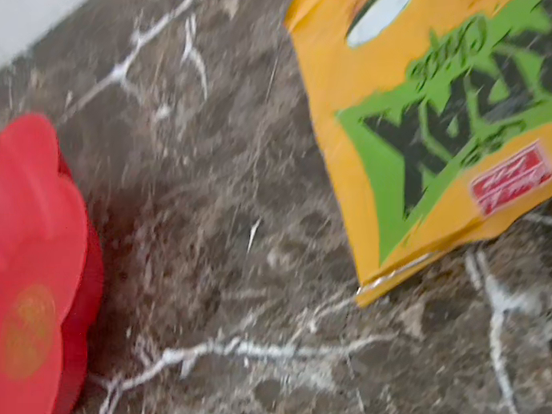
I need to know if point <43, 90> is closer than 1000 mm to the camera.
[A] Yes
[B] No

[A] Yes

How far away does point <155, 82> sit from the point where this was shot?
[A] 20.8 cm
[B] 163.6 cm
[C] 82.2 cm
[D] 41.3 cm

[D] 41.3 cm

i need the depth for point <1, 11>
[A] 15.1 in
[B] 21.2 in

[B] 21.2 in

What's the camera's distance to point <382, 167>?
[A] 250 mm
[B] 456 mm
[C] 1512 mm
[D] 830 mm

[A] 250 mm

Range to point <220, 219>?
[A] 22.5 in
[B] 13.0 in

[B] 13.0 in

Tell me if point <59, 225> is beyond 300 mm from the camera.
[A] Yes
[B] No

[A] Yes

